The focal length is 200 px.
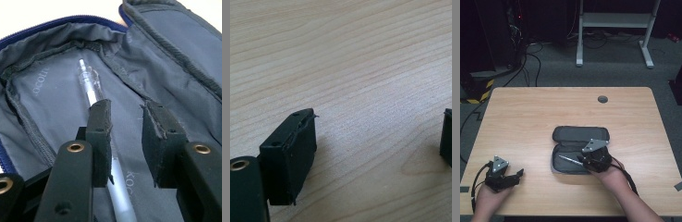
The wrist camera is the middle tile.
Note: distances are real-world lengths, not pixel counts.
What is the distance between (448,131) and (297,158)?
0.208 feet

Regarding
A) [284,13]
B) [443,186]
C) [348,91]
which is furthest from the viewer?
[284,13]

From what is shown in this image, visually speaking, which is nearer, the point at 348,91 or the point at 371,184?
the point at 371,184

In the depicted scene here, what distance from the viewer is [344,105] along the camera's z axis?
0.400 feet

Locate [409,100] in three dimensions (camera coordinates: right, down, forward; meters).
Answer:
(0.043, -0.007, 0.120)

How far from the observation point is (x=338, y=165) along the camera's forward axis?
0.105m

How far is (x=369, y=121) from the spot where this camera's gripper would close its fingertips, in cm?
0.5

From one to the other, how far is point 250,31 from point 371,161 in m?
0.134

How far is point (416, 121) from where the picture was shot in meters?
0.113

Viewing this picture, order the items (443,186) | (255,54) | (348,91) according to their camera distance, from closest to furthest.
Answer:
(443,186) < (348,91) < (255,54)

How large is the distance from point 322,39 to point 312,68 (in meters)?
0.029

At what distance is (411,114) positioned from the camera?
0.379 feet

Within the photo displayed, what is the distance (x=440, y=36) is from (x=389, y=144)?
0.316ft

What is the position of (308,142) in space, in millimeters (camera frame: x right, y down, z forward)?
(-13, 13, 85)

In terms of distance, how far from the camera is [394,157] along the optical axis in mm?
104

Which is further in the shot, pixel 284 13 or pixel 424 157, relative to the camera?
pixel 284 13

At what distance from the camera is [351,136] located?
0.368ft

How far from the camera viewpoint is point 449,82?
0.124 meters

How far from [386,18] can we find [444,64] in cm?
6.1

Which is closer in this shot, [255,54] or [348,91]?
[348,91]

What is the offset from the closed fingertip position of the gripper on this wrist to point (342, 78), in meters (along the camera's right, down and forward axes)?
(-0.019, -0.029, 0.020)

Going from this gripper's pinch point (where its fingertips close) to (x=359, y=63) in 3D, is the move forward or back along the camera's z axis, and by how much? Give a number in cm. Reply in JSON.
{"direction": "forward", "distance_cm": 2.5}

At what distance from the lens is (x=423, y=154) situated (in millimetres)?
103

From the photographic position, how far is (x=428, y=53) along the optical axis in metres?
0.137

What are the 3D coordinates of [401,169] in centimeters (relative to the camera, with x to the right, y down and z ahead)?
(3.1, 3.0, 10.1)

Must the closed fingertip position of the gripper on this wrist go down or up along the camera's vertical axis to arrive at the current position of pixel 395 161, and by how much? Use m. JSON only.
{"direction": "down", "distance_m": 0.019}
